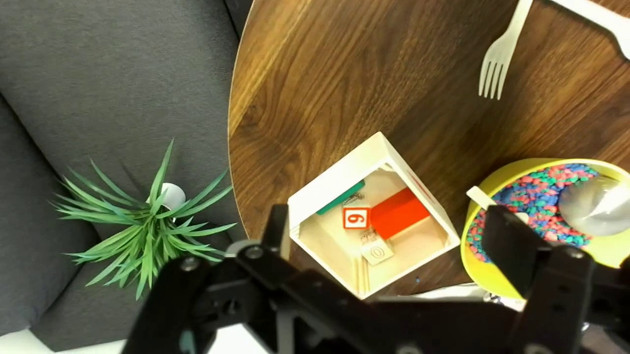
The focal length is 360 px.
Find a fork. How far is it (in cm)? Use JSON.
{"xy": [497, 58], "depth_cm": 34.2}
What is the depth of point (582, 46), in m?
0.337
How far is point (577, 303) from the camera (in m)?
0.086
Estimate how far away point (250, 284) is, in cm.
10.9
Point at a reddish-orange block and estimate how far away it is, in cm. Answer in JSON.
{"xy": [401, 210], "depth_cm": 38.7}
